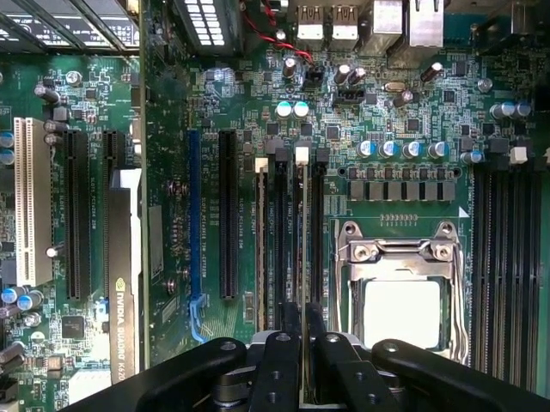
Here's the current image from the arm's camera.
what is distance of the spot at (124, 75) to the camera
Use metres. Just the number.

0.184

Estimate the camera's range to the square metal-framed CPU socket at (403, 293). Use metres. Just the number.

0.186

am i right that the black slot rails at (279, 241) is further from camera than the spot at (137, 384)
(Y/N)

Y

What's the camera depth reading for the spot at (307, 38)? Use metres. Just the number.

0.171

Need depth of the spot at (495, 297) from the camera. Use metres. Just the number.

0.192

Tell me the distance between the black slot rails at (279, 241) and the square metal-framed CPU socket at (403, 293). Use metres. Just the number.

0.074

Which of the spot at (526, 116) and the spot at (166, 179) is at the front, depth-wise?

spot at (166, 179)

